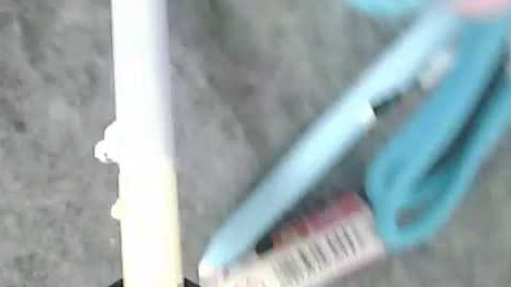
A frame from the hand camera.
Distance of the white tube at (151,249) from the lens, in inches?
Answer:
4.4 inches
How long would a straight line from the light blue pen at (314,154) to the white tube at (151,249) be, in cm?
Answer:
6.0 centimeters
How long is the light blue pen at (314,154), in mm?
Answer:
103 millimeters
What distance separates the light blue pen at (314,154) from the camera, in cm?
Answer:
14.2 centimeters
